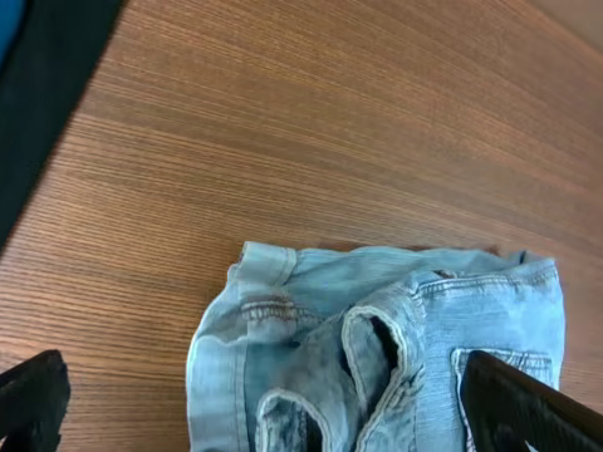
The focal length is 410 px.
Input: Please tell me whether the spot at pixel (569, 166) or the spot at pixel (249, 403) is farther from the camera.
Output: The spot at pixel (569, 166).
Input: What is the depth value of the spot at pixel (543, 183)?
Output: 401 mm.
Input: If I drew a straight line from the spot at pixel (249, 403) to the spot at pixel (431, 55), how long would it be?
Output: 300 mm.
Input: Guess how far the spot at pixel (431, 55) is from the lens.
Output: 344 mm.
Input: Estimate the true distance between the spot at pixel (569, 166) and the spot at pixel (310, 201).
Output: 303 mm.
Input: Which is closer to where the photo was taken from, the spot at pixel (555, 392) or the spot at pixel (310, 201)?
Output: The spot at pixel (555, 392).
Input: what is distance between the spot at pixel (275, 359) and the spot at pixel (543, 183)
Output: 320 mm.
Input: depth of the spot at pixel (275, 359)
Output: 224 mm.
